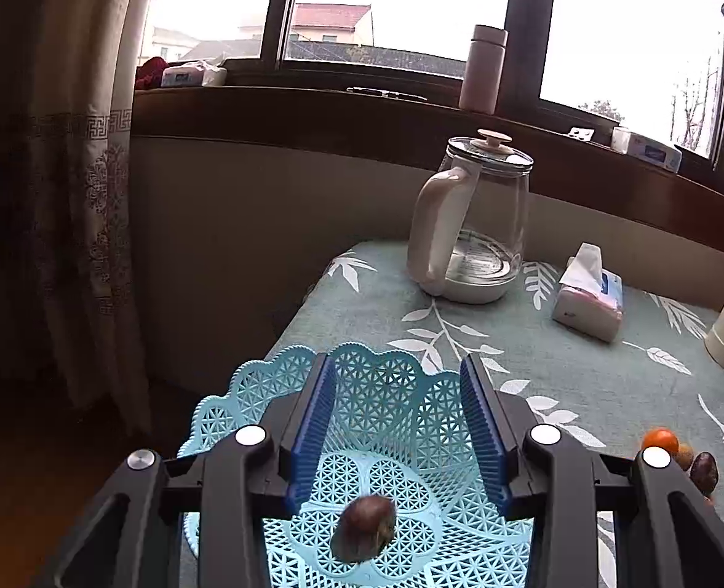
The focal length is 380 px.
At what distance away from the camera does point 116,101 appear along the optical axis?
597 mm

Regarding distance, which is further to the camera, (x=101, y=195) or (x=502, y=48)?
(x=101, y=195)

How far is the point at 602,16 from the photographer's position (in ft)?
1.725

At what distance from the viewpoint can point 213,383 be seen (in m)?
0.999

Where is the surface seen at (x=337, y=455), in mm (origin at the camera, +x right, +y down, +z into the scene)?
(-19, 115, 253)

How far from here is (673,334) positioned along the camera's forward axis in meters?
0.440

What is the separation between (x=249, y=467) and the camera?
0.236 ft

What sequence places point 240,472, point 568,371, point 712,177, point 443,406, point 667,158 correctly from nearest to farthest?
point 240,472 < point 443,406 < point 568,371 < point 667,158 < point 712,177

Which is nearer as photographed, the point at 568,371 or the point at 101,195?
the point at 568,371

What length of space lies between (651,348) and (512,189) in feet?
0.967

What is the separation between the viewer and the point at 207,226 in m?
0.775

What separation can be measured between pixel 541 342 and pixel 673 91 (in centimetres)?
72.9

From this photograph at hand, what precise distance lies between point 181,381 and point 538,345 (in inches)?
39.80

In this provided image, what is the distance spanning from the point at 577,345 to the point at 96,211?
89.9 centimetres

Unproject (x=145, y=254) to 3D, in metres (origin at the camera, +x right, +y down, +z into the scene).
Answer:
(-0.557, -0.090, 0.855)

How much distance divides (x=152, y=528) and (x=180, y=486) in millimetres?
14

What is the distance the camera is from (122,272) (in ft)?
2.502

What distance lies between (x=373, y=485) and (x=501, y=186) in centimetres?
35.2

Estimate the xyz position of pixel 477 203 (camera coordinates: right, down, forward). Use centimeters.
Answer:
(13.8, -10.8, 43.3)

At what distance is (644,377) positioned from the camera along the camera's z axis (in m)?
0.347

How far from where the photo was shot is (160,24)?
0.720 metres

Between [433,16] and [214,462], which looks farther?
[433,16]

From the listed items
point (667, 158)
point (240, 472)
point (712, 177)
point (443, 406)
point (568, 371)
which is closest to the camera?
point (240, 472)
